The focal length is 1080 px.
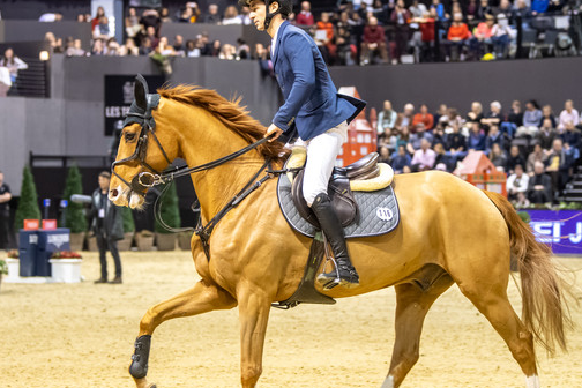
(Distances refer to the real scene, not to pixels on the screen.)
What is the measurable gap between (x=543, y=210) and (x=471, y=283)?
18100mm

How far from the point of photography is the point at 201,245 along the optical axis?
7749mm

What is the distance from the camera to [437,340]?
12877 millimetres

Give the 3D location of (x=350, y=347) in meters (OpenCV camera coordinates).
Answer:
(0.68, 1.75, 12.27)

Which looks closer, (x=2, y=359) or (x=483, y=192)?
(x=483, y=192)

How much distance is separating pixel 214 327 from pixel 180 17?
23.2 m

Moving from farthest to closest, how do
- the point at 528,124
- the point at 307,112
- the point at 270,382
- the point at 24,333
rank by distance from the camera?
1. the point at 528,124
2. the point at 24,333
3. the point at 270,382
4. the point at 307,112

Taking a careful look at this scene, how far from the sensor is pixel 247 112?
8379mm

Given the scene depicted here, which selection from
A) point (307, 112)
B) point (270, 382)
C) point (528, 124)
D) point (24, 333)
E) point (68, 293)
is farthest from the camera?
point (528, 124)

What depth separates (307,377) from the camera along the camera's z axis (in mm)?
10254

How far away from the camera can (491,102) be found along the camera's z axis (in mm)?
30491

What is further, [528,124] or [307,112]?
[528,124]

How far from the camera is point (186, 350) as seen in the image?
39.8 feet

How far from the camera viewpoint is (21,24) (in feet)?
116

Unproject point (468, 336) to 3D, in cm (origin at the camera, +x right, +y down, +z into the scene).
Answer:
(218, 176, 1318)

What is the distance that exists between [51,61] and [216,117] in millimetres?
25183

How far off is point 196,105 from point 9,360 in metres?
4.73

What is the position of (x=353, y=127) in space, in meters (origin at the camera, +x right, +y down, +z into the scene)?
(1.54, -1.63, 26.35)

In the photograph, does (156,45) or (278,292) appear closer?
(278,292)

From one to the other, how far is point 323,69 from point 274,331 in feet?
22.0

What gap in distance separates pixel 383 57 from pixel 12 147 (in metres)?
11.1

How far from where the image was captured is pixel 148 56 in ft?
106

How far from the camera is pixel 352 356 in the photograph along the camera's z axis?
11.6 meters
